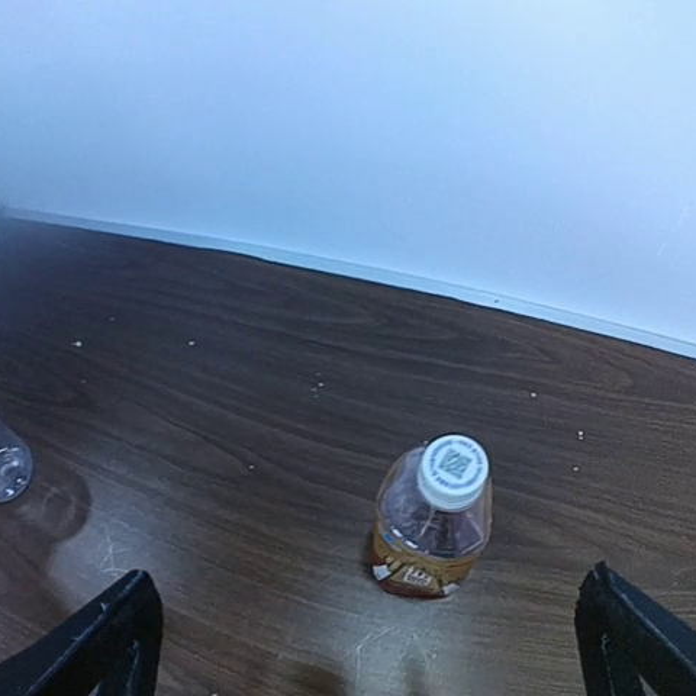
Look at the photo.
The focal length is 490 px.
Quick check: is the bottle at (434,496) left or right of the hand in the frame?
right
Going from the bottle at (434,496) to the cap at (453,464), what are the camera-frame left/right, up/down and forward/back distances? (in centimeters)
0.8cm right, then 1.5cm up, then 0.2cm back
